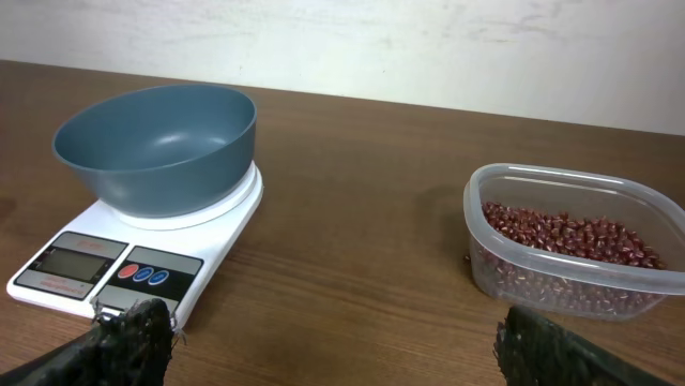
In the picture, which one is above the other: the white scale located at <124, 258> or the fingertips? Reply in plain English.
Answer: The white scale located at <124, 258> appears above the fingertips in the picture.
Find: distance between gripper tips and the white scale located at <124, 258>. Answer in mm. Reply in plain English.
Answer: 266 millimeters.
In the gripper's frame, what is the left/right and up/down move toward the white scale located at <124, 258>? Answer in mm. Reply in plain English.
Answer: Move the gripper 181 millimeters left and 100 millimeters down.
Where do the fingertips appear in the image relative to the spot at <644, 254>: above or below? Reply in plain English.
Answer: The fingertips appear below the spot at <644, 254> in the image.
